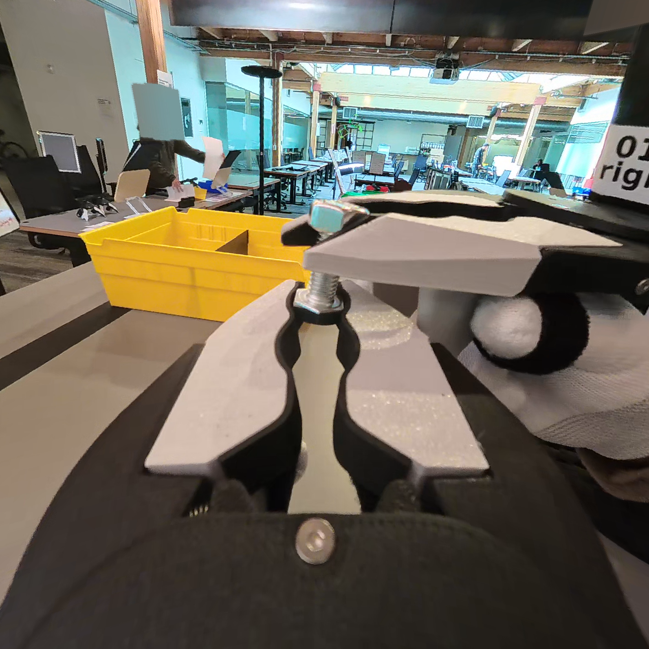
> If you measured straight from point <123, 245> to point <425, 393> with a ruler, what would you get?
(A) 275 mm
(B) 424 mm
B
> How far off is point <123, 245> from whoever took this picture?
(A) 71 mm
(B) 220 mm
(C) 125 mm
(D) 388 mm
D
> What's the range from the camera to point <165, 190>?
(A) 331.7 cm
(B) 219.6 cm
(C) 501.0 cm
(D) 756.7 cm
A
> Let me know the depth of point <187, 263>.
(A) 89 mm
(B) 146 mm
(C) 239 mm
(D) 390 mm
D
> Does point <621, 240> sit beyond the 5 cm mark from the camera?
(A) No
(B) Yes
B
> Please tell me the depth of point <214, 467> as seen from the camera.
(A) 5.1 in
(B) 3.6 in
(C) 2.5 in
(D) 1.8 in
C
